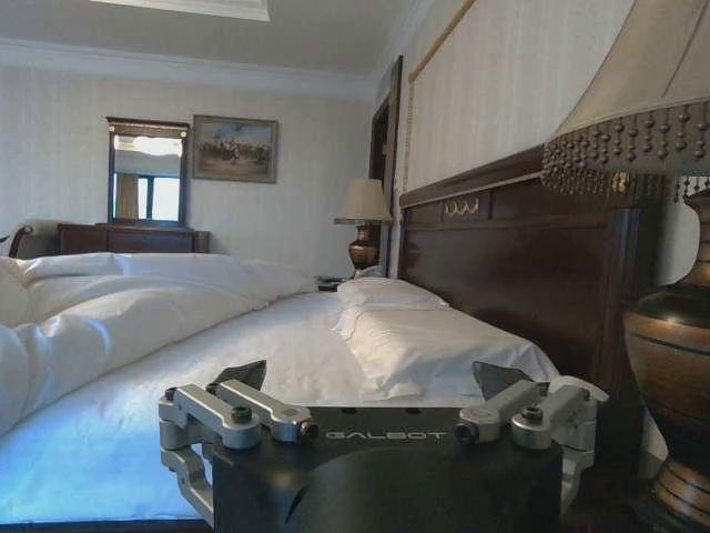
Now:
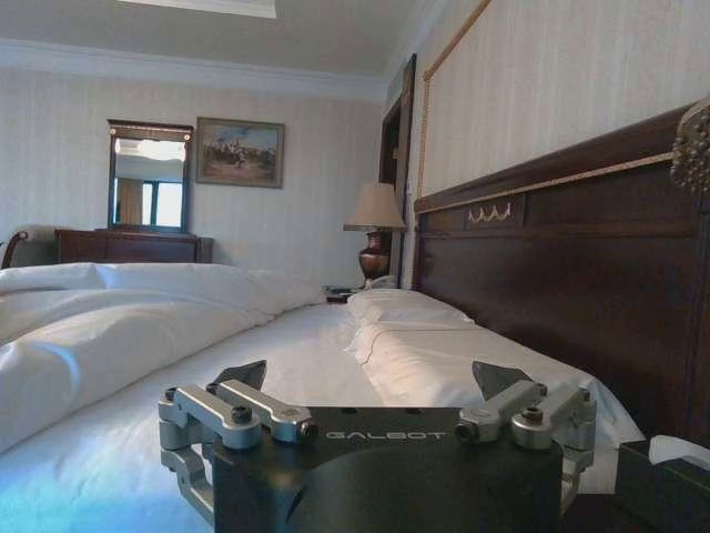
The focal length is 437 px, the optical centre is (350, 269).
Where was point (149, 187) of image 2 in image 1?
[144, 181]
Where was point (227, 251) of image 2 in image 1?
[224, 243]
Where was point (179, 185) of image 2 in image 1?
[176, 180]
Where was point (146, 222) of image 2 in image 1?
[143, 216]
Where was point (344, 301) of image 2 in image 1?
[334, 289]
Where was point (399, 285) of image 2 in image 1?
[387, 275]
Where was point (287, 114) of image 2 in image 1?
[281, 112]
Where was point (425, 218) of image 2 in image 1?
[409, 211]
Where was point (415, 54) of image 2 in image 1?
[401, 56]
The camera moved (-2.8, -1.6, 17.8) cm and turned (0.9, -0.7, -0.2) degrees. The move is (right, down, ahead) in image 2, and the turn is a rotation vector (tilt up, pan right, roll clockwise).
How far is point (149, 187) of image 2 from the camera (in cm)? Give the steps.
Match in image 1: (144, 181)
Lens distortion: small
With the camera's turn undone = (144, 181) rotated by (-0.9, 0.7, 0.2) degrees = (151, 188)
Disparity in x = 151 - 149 = 2 px, too small to triangulate
Depth by eye ~ 398.1 cm
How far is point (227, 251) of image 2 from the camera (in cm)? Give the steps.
Match in image 1: (224, 243)
Lens distortion: small
With the camera's turn undone = (224, 243) rotated by (-0.9, 0.7, 0.2) degrees = (230, 250)
Disparity in x = 230 - 227 = 3 px, too small to triangulate
Depth by eye ~ 412.7 cm
